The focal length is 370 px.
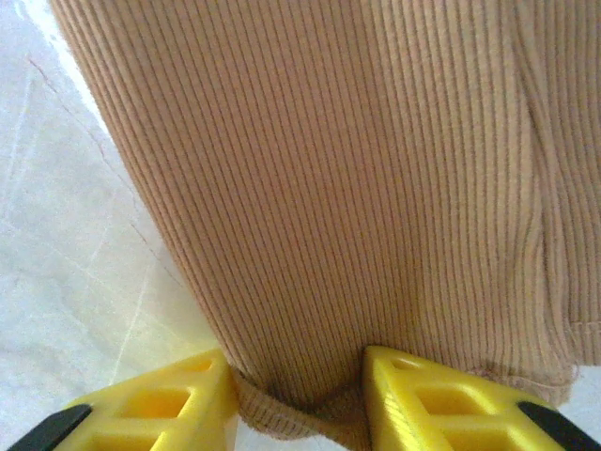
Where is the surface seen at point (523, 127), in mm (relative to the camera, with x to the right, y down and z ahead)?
(43, -19, 68)

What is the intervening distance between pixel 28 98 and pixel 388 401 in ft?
0.287

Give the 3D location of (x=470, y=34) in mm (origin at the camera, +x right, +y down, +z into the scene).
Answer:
(30, -33, 63)

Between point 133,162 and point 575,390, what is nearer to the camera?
point 133,162

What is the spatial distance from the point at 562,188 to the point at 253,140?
6.4 cm

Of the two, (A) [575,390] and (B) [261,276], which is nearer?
(B) [261,276]

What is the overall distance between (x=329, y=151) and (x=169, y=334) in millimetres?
57

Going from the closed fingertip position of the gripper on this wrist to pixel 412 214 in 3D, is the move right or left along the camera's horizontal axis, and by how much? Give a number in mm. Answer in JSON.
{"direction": "right", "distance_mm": 23}

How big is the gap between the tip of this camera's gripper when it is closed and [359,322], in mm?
20

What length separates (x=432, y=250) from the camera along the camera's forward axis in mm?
80

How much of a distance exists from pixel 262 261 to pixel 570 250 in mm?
67

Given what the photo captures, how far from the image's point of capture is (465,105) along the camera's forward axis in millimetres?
68

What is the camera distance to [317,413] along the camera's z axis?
8.9cm

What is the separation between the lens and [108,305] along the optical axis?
0.277 feet

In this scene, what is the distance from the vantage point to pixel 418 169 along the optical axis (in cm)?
7.4

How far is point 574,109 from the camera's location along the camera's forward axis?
7.0cm

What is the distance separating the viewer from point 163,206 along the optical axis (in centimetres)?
6.8

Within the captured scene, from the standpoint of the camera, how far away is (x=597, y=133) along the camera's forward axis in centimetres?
7.2

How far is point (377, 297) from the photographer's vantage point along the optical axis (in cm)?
8.3

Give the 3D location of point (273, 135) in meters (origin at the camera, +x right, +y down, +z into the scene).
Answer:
(-0.004, -0.017, 0.070)

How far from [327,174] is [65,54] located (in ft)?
0.170

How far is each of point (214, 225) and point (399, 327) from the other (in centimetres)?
4.9

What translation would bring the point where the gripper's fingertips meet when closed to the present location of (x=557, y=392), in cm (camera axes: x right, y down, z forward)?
(6.6, 0.7, 0.1)
